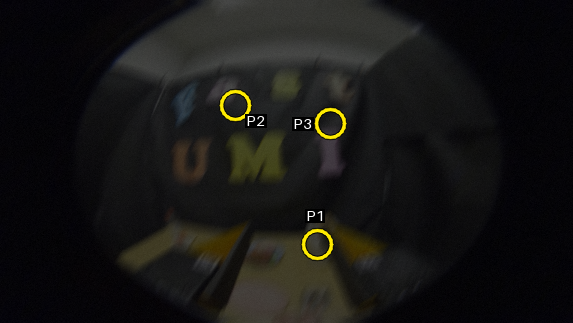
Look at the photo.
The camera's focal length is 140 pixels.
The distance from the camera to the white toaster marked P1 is 41.9 cm.
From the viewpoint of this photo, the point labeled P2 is 87.5 cm away.
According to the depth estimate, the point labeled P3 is 90.9 cm from the camera.
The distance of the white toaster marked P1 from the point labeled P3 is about 82.5 cm.
